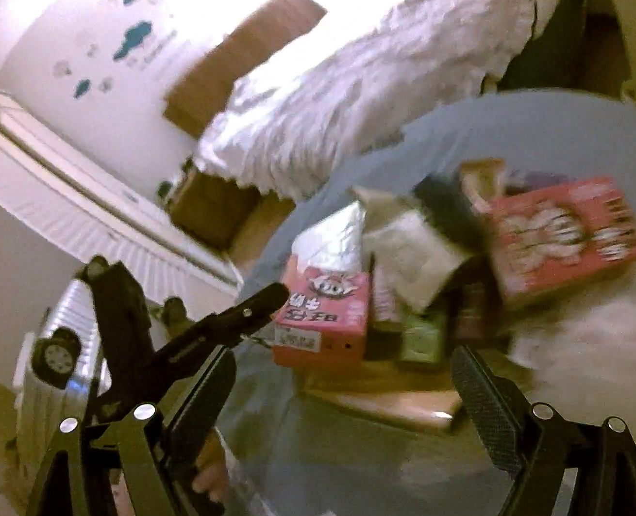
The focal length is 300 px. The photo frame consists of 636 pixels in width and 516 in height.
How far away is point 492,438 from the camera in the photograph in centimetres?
6.8

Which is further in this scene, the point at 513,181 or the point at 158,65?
the point at 158,65

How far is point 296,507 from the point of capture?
0.679ft

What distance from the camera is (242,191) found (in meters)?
1.977

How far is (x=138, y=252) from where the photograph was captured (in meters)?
1.090

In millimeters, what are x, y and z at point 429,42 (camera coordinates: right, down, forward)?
(255, -523, 549)

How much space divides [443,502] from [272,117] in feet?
4.738

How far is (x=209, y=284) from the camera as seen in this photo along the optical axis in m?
1.371

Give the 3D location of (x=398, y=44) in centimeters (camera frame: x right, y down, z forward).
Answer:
(27.6, -79.1, 87.1)

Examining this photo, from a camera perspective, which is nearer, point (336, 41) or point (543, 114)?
point (543, 114)

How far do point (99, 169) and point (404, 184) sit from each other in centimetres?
216.8

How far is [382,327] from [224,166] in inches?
67.09

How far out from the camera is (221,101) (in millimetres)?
1983

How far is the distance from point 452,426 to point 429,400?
0.026m

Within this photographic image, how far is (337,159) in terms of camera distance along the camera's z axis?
667 millimetres

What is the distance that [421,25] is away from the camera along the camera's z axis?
85.0cm

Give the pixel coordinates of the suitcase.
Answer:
(61, 361)

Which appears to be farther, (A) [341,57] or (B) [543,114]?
(A) [341,57]
